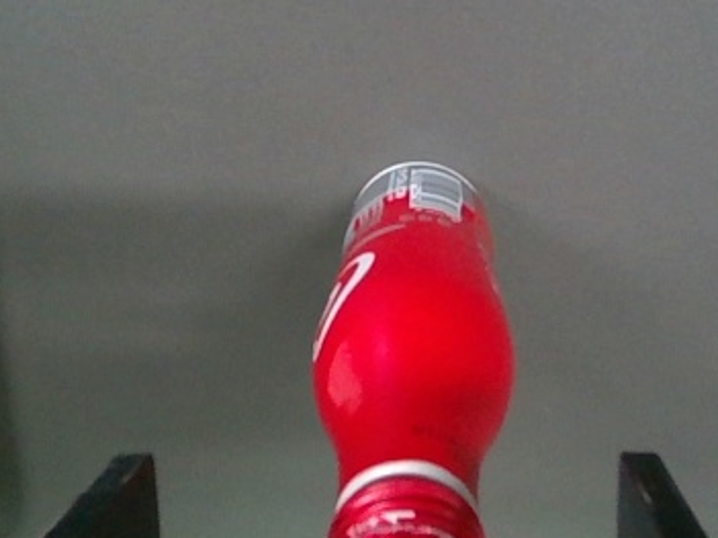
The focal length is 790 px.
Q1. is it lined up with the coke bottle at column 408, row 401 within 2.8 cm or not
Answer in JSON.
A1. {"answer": true}

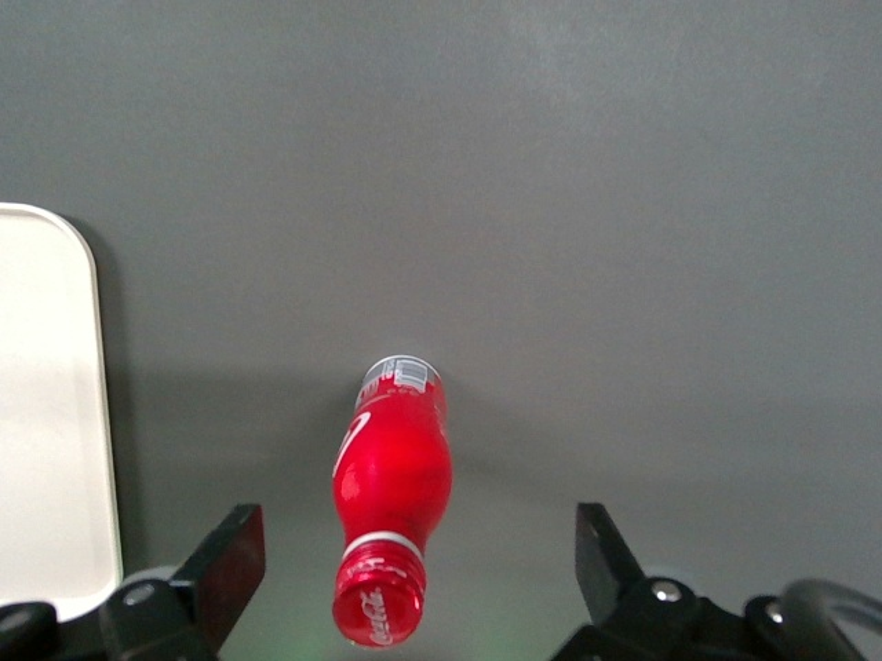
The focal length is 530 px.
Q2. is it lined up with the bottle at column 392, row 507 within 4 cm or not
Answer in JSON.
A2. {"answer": true}

